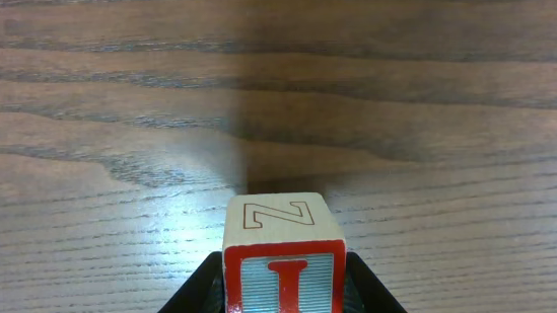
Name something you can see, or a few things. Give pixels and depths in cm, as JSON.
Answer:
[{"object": "wooden block", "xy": [283, 264], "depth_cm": 7.9}]

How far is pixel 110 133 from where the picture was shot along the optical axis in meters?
0.114

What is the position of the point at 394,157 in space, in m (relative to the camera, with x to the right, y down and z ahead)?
(0.041, 0.000, 0.116)

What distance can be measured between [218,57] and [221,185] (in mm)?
45

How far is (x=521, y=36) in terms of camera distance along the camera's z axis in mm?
104

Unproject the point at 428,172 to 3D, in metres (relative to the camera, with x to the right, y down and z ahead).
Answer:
(0.054, 0.006, 0.118)

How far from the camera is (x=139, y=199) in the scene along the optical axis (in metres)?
0.121

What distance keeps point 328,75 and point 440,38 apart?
3.8 centimetres

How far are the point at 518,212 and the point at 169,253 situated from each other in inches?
5.25

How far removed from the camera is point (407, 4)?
102 mm

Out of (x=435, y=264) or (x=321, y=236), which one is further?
(x=435, y=264)

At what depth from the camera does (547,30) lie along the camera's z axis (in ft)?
0.340

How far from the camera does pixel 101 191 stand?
0.394 feet

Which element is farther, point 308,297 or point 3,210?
point 3,210

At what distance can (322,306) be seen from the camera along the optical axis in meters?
0.083

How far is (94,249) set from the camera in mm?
127

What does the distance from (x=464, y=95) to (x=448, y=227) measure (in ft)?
0.162

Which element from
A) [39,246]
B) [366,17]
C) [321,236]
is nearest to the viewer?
[321,236]
